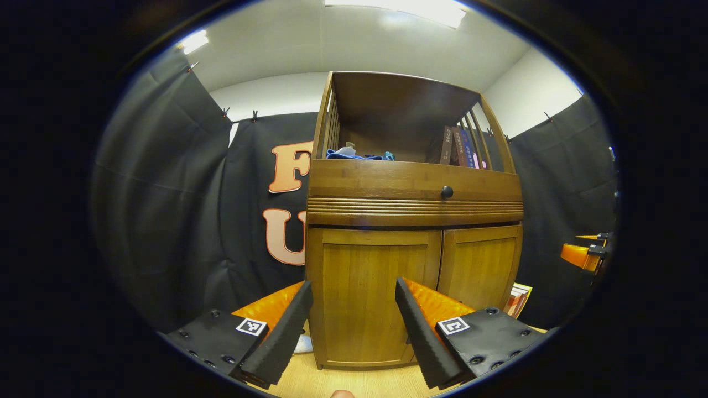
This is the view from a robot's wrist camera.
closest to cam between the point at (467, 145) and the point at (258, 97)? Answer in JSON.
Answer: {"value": "point at (467, 145)"}
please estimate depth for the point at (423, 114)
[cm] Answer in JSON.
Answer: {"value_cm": 67.2}
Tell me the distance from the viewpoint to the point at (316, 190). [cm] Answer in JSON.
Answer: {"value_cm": 33.5}
